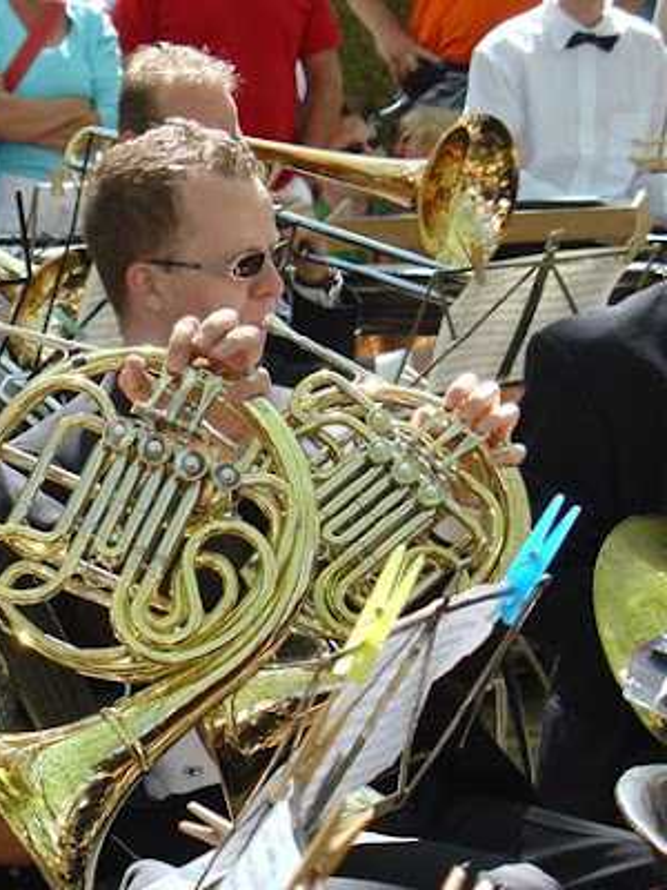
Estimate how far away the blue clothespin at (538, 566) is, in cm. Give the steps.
Endpoints: (565, 497), (499, 622)
Real size ≈ 14.0 cm
Size in pixels = sqrt((565 - 499)^2 + (622 - 497)^2) = 141 px
Focal length ≈ 3540 px
Distance = focal length * real size / size in pixels = 3540 * 14.0 / 141 = 351.5 cm
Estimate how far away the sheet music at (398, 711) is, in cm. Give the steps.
Endpoints: (486, 584), (304, 828)
Real size ≈ 29.6 cm
Size in pixels = sqrt((486 - 304)^2 + (828 - 584)^2) = 304 px
Distance = focal length * real size / size in pixels = 3540 * 29.6 / 304 = 344.7 cm
